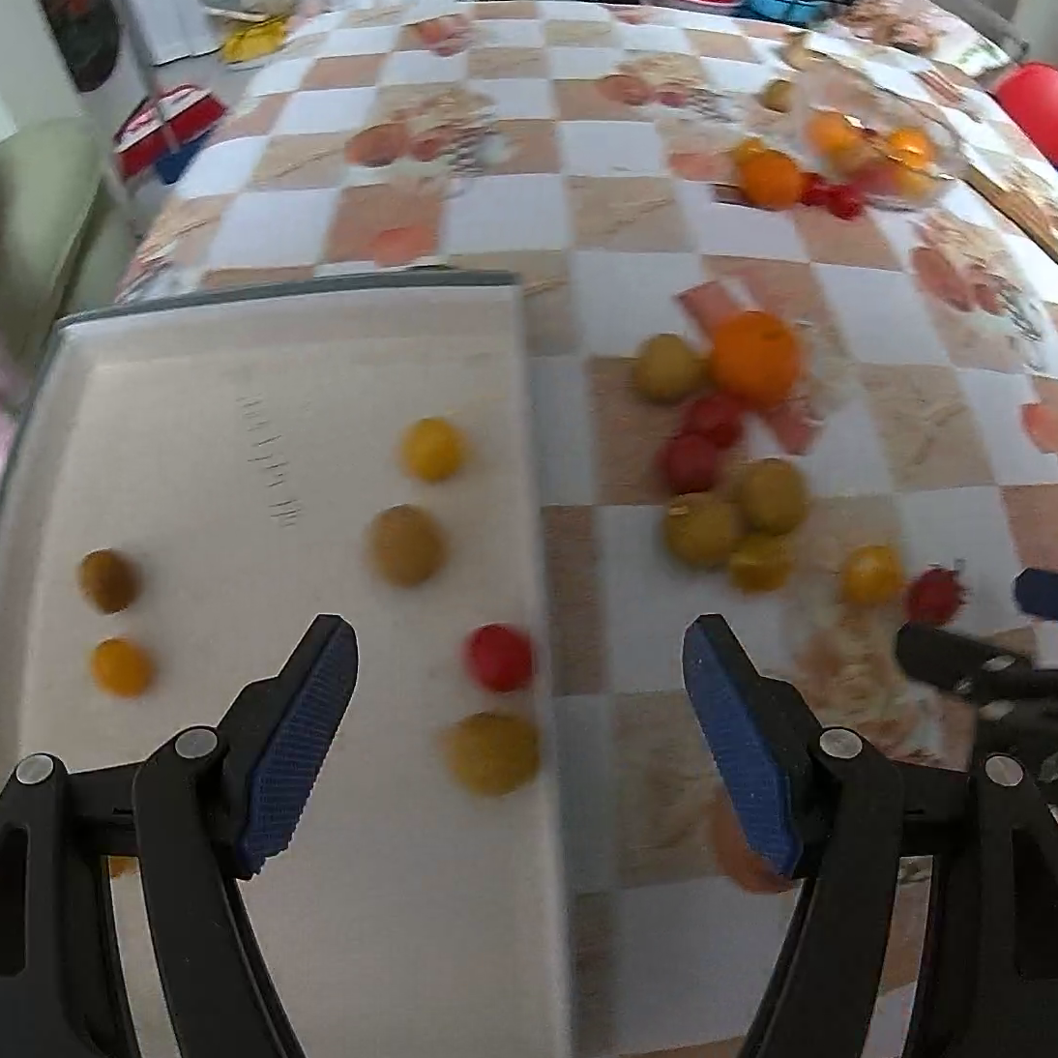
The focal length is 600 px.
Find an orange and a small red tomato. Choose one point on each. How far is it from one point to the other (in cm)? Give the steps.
Orange: pixel (753, 360), depth ≈ 20.9 cm
Small red tomato: pixel (501, 661), depth ≈ 16.8 cm
Offset across the image ≈ 13.4 cm
Depth offset = 20.9 − 16.8 = 4.1 cm
Distance = √(offset across the image² + depth offset²) = √(13.4² + 4.1²) = 14.0 cm
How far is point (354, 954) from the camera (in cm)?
13.4
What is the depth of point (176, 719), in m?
0.166
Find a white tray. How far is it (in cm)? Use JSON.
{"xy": [211, 438], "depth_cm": 21.6}
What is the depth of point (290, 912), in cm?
13.9
